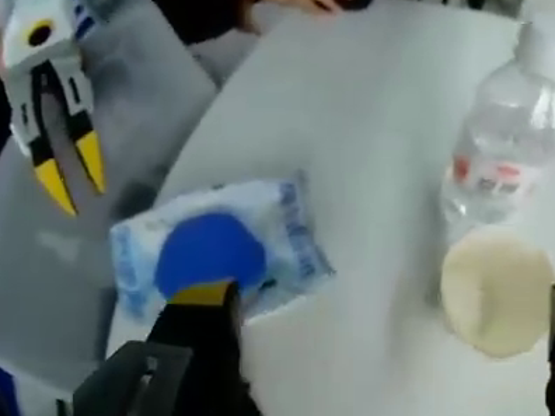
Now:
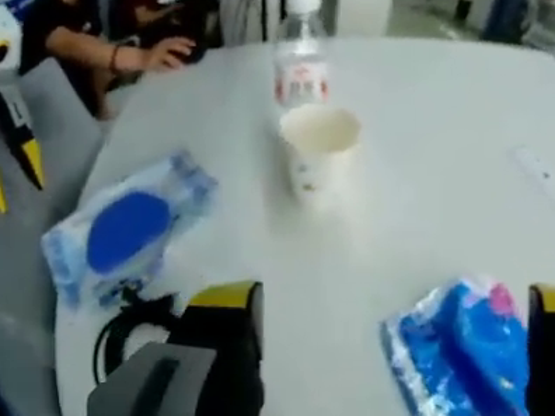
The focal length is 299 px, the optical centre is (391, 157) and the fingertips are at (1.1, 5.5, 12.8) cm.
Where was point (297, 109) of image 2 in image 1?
[481, 231]
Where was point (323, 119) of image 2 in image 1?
[507, 260]
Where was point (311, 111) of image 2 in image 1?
[499, 243]
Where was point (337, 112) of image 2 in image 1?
[531, 257]
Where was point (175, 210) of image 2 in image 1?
[272, 269]
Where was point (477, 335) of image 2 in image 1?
out of view
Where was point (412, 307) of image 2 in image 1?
out of view
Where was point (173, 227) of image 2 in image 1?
[262, 294]
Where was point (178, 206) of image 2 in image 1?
[276, 265]
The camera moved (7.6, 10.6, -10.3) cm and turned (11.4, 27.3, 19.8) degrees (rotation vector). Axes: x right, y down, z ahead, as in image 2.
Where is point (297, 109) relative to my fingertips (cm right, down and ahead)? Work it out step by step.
Match in image 1: (481, 231)
Lens distortion: small
With the camera's turn undone = (481, 231) rotated by (-11.4, -27.3, -19.8) degrees = (369, 281)
Disparity in y = 281 - 109 = 172 px
Pixels from centre = 281 - 157 = 124 px
Depth = (focal length * move down - pixels from centre * move ahead) / disparity = (299 * 10.6 - 124 * (-10.3)) / 172 = (3169.4 - (-1277.2)) / 172 = 4446.6 / 172 = 25.9 cm
Right of the camera ~ -8.5 cm
Down from the camera ~ -4.3 cm
Offset = (right, down, depth) - fingertips = (-8.5, -4.3, 25.9) - (1.1, 5.5, 12.8) = (-9.6, -9.8, 13.1) cm
If I closed now, would that point be between the fingertips? no
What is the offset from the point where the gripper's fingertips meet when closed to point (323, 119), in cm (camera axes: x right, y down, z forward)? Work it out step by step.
Match in image 1: (507, 260)
Lens distortion: significant, but it mostly cancels in the depth
With the camera's turn undone = (507, 260) rotated by (-11.4, -27.3, -19.8) degrees = (402, 297)
Disparity in y = 297 - 119 = 178 px
Pixels from centre = 297 - 157 = 140 px
Depth = (focal length * move down - pixels from centre * move ahead) / disparity = (299 * 10.6 - 140 * (-10.3)) / 178 = (3169.4 - (-1442)) / 178 = 4611.4 / 178 = 25.9 cm
Right of the camera ~ -6.1 cm
Down from the camera ~ -3.4 cm
Offset = (right, down, depth) - fingertips = (-6.1, -3.4, 25.9) - (1.1, 5.5, 12.8) = (-7.2, -8.9, 13.1) cm
If I closed now, would that point be between the fingertips? no
